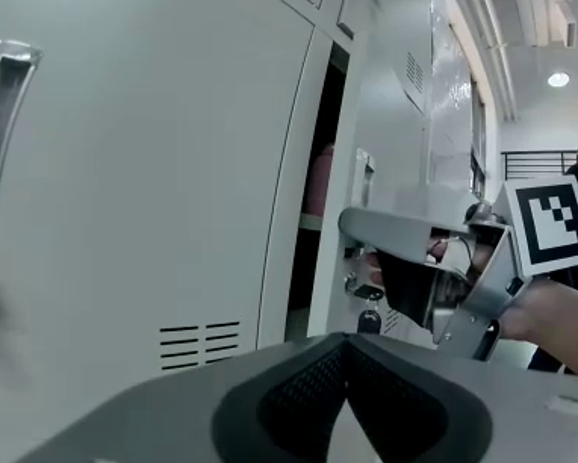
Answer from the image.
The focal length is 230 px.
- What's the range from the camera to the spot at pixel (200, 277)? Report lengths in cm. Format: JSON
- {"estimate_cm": 18.0}
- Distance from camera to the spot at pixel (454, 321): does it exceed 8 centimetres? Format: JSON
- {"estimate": true}
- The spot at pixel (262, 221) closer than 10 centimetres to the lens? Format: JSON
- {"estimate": false}
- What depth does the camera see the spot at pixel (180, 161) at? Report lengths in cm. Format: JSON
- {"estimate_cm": 16.3}
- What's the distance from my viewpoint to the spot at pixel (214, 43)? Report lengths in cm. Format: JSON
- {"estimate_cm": 15.9}
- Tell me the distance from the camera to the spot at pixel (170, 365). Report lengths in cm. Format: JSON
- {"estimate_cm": 16.9}
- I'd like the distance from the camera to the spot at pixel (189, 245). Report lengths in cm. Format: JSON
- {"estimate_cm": 17.4}
